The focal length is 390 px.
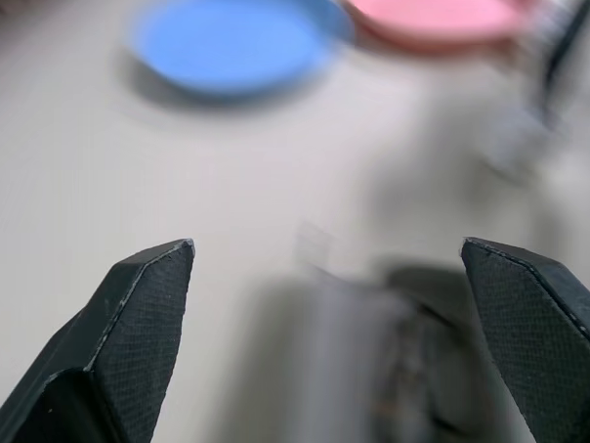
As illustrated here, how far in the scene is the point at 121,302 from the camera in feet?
0.21

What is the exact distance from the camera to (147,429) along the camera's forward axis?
6.9 centimetres

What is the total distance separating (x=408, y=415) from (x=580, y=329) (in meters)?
0.13

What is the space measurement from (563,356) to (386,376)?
5.17 inches

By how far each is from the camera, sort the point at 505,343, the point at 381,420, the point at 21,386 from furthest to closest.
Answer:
the point at 381,420
the point at 505,343
the point at 21,386

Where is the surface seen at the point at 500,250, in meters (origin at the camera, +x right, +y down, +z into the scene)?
(0.046, 0.007, 0.086)

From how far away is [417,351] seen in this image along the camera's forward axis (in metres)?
0.19

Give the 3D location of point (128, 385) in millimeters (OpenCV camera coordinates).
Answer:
(-28, 27, 64)

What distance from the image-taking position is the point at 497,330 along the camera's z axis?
0.09 metres

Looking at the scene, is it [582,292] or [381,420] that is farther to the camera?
[381,420]

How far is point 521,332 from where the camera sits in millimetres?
75

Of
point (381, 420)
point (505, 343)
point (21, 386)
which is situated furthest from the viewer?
point (381, 420)

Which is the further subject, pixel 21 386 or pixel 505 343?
pixel 505 343

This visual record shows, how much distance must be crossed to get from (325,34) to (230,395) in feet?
1.02

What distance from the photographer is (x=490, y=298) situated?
3.45 inches

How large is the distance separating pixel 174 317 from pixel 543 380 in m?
0.07

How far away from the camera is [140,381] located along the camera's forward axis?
0.223 ft

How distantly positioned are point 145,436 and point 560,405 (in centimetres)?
7.2

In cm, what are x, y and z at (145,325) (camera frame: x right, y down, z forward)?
(-2.8, 1.9, 7.1)

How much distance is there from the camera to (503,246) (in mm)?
89

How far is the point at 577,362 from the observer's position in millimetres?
60
